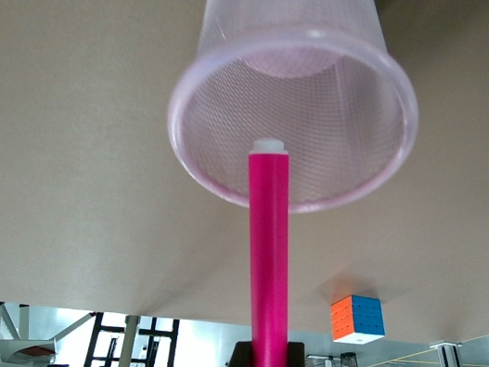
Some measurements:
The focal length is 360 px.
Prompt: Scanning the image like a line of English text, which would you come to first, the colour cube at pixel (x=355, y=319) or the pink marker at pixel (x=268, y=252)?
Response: The pink marker

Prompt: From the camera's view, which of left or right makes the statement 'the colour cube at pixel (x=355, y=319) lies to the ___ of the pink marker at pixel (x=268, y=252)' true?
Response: Right

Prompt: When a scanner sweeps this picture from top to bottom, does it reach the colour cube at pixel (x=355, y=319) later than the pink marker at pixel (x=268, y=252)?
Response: Yes

